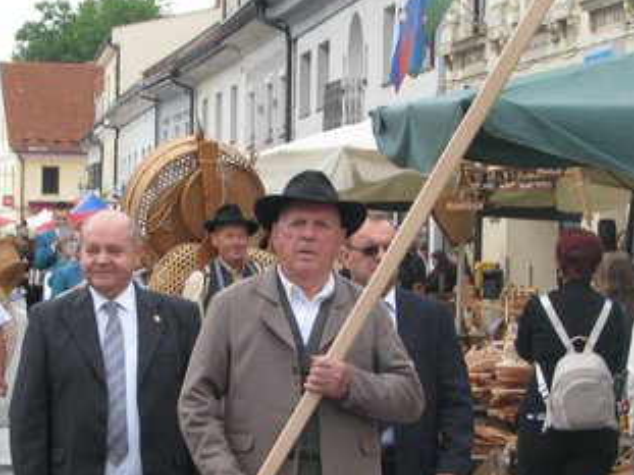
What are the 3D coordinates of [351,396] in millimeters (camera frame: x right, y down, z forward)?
(99, 453, 5166)

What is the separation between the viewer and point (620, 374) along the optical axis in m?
9.40

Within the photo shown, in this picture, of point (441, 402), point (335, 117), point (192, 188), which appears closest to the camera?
point (441, 402)

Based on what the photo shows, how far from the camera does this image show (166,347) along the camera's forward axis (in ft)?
20.9

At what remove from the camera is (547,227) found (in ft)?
85.1

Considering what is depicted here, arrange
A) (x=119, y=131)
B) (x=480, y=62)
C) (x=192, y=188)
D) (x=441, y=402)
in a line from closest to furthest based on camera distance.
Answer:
1. (x=441, y=402)
2. (x=192, y=188)
3. (x=480, y=62)
4. (x=119, y=131)

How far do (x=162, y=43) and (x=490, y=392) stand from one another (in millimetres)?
64759

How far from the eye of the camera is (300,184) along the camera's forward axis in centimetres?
555

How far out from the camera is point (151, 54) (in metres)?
74.3

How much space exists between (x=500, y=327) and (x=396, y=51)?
12.0m

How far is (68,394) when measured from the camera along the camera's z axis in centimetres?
627

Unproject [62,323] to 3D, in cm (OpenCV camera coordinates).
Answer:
(-89, 30, 635)

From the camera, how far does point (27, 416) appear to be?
6266 mm

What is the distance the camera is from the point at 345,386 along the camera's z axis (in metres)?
5.09

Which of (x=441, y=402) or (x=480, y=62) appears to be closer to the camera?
(x=441, y=402)

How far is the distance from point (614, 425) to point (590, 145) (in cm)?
131

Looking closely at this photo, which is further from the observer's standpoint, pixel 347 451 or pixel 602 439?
pixel 602 439

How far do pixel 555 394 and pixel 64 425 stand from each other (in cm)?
292

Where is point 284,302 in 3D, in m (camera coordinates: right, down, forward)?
(-0.10, 0.20, 5.47)

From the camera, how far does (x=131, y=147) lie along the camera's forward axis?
70159 mm

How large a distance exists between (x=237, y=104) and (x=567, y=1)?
24.2 m

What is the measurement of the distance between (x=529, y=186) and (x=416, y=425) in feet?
24.4

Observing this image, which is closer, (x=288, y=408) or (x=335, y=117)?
(x=288, y=408)
